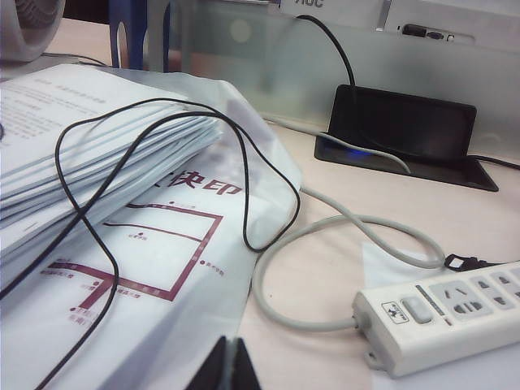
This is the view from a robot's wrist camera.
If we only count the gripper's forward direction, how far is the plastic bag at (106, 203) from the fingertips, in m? approximately 0.195 m
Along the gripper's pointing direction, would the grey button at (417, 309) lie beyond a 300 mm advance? no
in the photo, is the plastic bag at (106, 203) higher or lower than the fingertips higher
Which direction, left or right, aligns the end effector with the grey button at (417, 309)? right
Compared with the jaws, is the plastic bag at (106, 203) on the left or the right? left
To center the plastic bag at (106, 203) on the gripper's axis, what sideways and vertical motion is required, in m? 0.123 m left and 0.072 m down
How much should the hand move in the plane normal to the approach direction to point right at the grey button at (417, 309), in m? 0.115 m right and 0.119 m down
